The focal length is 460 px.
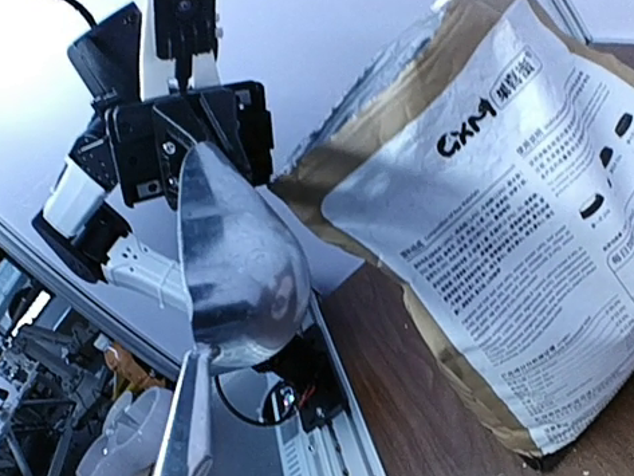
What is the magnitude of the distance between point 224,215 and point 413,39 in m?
0.208

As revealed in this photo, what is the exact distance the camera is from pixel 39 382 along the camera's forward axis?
3.482 m

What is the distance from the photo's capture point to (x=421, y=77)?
218 mm

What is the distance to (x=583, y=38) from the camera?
0.724 m

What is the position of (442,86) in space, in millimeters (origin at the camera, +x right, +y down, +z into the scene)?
(65, -79, 222)

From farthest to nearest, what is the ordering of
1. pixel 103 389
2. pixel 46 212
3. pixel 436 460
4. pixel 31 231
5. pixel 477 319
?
pixel 103 389
pixel 31 231
pixel 46 212
pixel 436 460
pixel 477 319

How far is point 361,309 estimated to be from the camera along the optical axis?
0.664m

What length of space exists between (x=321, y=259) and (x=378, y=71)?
0.532 metres

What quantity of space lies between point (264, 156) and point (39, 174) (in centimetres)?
55.7

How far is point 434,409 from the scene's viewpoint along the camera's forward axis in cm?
43.7

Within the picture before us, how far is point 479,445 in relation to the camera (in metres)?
0.369

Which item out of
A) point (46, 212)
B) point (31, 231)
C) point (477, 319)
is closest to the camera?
point (477, 319)

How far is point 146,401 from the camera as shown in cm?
74.7

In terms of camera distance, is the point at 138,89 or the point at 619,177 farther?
the point at 138,89

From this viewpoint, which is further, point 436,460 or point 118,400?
point 118,400

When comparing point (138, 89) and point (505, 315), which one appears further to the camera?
point (138, 89)

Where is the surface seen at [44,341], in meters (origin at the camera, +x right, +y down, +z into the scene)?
(-0.843, 0.310, 1.210)

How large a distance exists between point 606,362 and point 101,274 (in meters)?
0.557

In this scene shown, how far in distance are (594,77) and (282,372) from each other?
48.8cm

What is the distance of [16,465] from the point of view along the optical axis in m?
2.795

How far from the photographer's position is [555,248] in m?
0.243

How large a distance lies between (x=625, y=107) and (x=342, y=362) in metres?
0.473

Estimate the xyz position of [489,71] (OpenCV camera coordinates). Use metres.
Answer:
(0.095, -0.092, 0.227)
